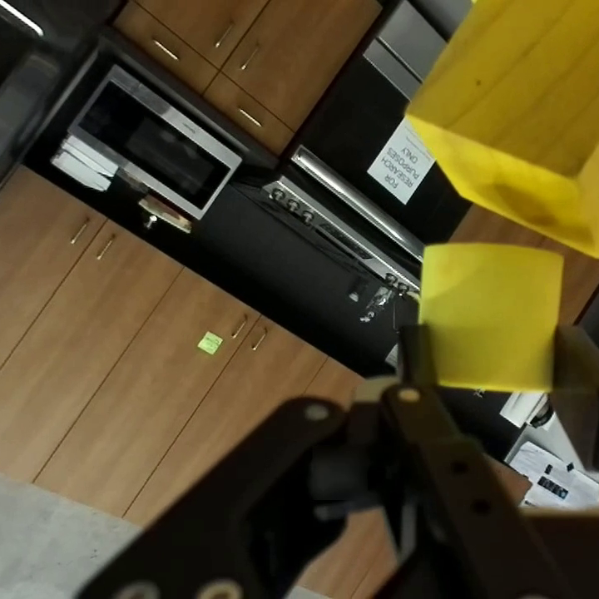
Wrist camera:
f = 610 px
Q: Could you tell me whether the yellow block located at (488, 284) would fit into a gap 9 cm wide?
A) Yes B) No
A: A) Yes
